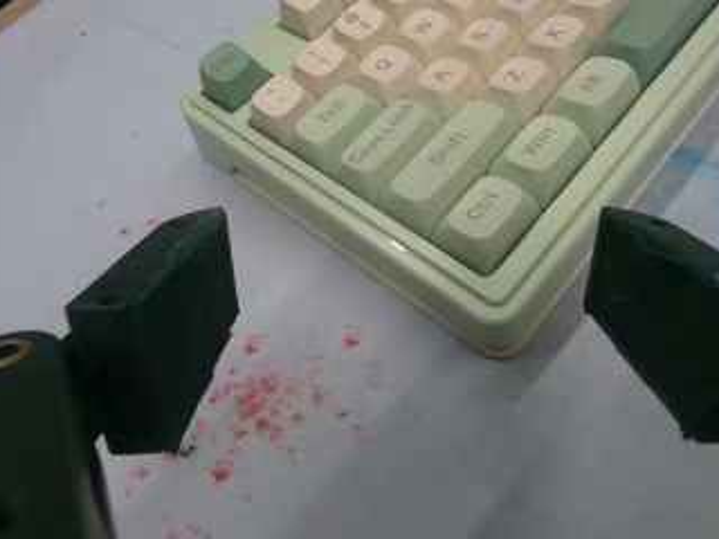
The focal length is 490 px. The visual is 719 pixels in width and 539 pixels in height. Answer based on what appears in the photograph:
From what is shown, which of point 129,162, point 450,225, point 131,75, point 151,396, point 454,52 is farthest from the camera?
point 131,75

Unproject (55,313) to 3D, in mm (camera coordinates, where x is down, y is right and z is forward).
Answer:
(16, -112, 184)

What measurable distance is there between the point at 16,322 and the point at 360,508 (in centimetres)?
15.0

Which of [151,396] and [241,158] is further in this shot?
[241,158]

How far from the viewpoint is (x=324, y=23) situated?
0.169 metres

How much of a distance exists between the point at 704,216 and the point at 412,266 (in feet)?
0.268

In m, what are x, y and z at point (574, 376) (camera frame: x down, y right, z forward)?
(0.027, 0.054, 0.118)

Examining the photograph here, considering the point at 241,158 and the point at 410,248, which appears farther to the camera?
the point at 241,158

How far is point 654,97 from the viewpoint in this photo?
0.408 ft

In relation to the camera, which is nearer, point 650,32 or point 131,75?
point 650,32

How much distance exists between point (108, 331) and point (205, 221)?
3.4cm

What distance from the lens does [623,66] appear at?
0.406 feet

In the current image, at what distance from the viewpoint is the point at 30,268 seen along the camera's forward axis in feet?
0.657

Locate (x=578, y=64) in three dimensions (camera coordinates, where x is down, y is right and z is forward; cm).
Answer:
(-5.8, 6.2, 13.3)

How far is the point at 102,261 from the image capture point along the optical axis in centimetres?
19.0

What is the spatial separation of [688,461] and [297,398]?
0.097 meters

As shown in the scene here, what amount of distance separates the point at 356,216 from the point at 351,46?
0.061m

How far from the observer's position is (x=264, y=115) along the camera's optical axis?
0.491ft

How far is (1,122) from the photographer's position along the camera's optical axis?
266mm

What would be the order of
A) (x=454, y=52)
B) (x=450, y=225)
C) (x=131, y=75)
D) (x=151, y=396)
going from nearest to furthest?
(x=151, y=396) → (x=450, y=225) → (x=454, y=52) → (x=131, y=75)

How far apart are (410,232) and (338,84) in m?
0.059

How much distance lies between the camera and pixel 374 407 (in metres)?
0.130

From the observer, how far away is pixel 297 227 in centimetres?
16.9
